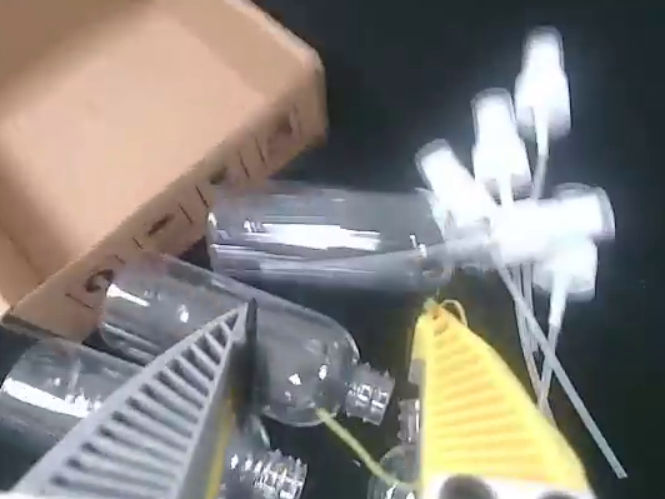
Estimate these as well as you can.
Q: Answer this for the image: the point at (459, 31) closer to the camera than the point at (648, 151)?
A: no
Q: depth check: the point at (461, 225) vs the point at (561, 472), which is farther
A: point at (461, 225)
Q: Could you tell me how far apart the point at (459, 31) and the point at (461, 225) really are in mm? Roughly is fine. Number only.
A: 138
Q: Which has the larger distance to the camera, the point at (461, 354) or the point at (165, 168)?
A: point at (165, 168)
